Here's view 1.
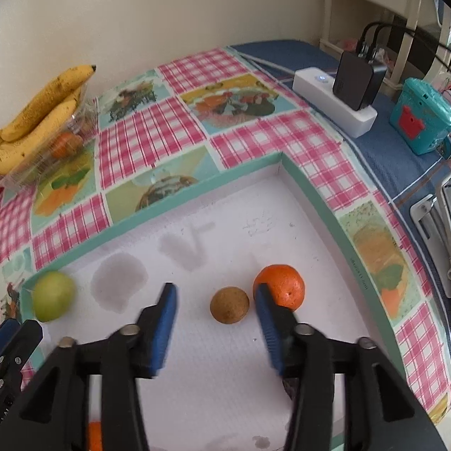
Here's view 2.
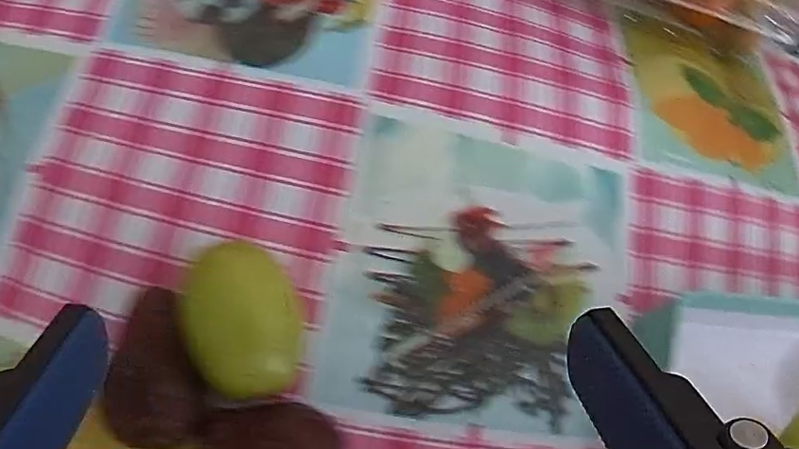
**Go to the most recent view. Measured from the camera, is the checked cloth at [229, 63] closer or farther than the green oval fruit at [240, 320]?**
farther

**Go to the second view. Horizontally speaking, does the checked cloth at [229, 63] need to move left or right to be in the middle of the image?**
right

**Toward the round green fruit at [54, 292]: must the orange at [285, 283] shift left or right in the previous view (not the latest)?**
left

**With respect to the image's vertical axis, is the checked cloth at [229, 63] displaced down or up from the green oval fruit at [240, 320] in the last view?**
up

